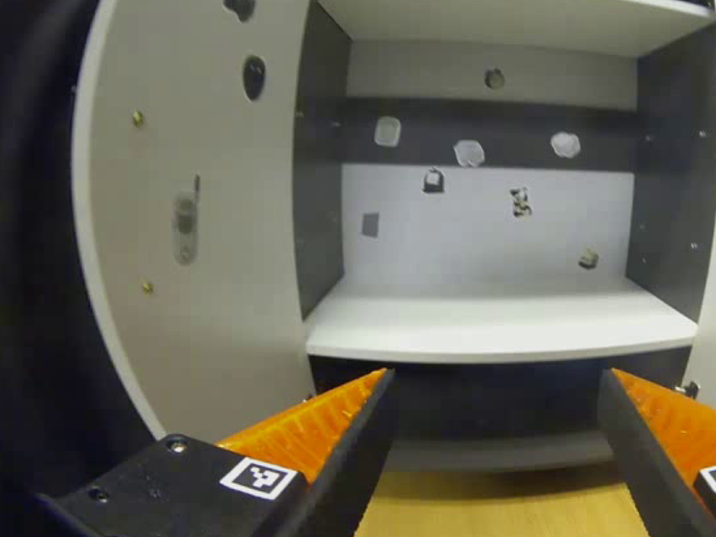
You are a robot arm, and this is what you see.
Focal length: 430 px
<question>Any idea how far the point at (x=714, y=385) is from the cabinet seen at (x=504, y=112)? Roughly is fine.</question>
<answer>approx. 51 centimeters</answer>
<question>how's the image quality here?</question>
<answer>it's a bit soft and grainy, with the left edge falling into deep shadow.</answer>
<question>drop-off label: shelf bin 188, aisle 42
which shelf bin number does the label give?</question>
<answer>bin 188</answer>
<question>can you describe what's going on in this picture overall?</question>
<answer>a gripper is facing an open cabinet with white and dark grey panels and an empty white shelf. small patches or stickers are scattered over the back panel, and the door is swung open on the left. there's a light wood-coloured surface at the bottom.</answer>
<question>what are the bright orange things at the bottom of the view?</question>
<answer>they're the orange pads on the gripper's two fingers.</answer>
